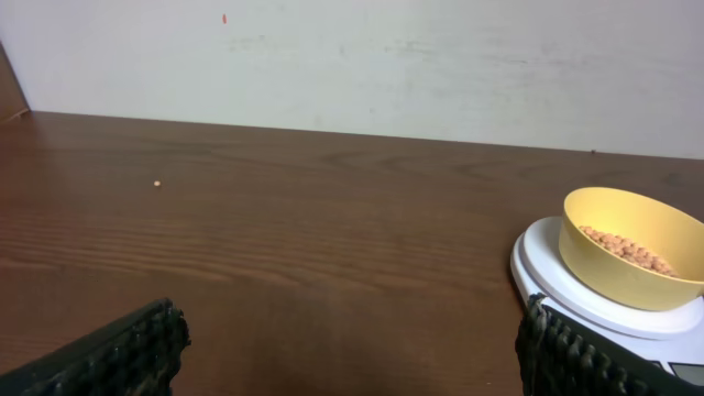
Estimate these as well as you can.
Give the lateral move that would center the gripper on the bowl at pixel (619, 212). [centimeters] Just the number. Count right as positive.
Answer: +24.7
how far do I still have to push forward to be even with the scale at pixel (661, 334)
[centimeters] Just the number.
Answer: 12.2
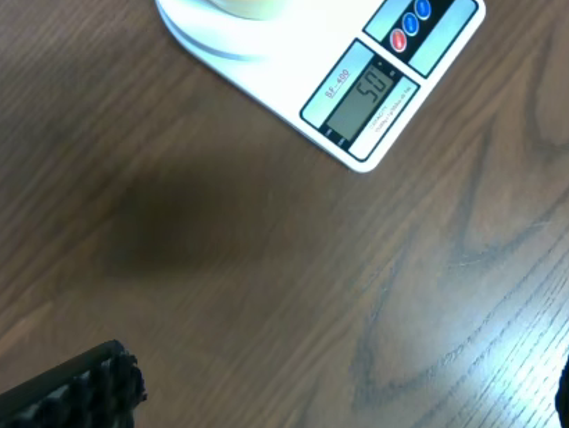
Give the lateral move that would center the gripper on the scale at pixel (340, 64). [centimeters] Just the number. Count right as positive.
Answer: -0.8
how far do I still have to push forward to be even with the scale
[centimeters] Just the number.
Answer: 24.9
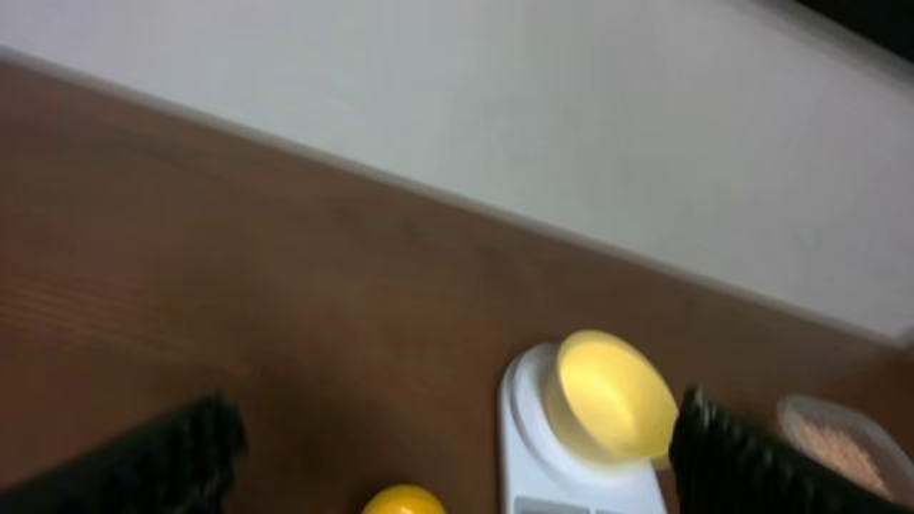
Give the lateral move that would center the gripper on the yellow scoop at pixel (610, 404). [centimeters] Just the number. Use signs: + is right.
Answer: +13.9
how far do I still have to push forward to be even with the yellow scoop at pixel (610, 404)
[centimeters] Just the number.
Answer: 25.7
